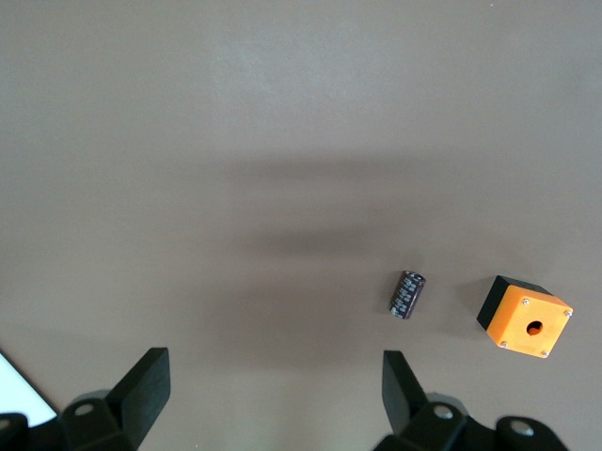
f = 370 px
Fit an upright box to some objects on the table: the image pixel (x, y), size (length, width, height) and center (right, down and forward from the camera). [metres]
- orange and black box: [519, 316]; [0.083, 0.081, 0.060]; [0.297, 0.118, 0.488] m
- black cylindrical capacitor: [410, 285]; [0.064, 0.028, 0.026]; [0.144, 0.093, 0.500] m

